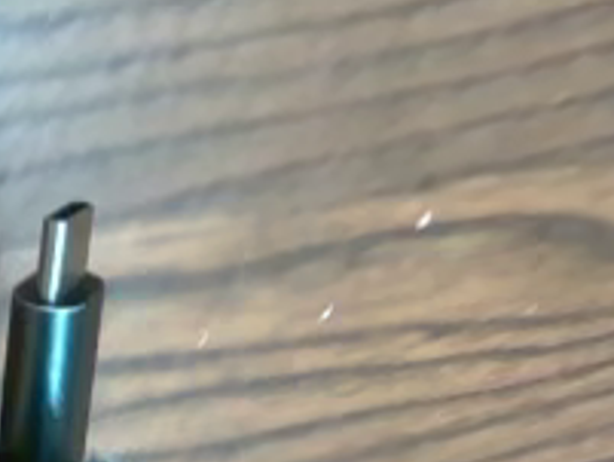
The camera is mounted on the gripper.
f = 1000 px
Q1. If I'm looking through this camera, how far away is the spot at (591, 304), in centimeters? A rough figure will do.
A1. Roughly 17 centimeters.

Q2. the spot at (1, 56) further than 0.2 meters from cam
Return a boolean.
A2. False

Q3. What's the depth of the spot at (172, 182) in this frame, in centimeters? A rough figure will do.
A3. Roughly 12 centimeters.

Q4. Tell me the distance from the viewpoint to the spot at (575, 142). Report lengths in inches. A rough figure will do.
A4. Roughly 6 inches.

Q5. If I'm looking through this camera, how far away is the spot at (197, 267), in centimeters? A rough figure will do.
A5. Roughly 12 centimeters.

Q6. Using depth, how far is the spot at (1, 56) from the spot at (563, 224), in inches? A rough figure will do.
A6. Roughly 4 inches.

